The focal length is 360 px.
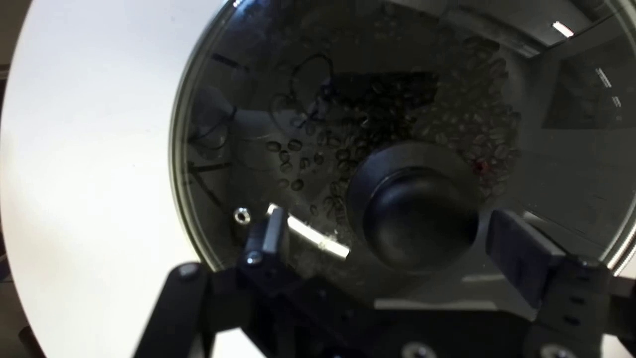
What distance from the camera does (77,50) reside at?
0.289m

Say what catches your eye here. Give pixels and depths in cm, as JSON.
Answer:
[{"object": "knob", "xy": [423, 219], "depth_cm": 15.0}]

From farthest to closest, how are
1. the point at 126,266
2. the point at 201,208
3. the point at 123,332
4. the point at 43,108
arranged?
the point at 123,332 > the point at 126,266 > the point at 43,108 > the point at 201,208

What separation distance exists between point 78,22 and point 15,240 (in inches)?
8.65

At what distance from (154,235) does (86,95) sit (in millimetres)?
136

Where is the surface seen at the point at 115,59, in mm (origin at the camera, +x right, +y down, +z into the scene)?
(-161, -96, 290)

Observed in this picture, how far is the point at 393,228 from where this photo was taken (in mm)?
152

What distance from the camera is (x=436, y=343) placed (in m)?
0.084

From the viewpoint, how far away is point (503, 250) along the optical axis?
0.149m

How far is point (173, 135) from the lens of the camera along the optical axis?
0.625 feet

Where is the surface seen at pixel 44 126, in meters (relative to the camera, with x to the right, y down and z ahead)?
(-0.233, -0.046, 0.310)

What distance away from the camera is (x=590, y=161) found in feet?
0.697

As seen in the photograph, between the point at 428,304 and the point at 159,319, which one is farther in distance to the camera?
the point at 428,304

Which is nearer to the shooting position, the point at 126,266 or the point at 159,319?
the point at 159,319

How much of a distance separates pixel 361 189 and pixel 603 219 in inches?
5.65

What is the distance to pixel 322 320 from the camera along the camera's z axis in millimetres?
84

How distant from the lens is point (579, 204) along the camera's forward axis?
0.218 m

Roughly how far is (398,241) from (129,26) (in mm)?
263
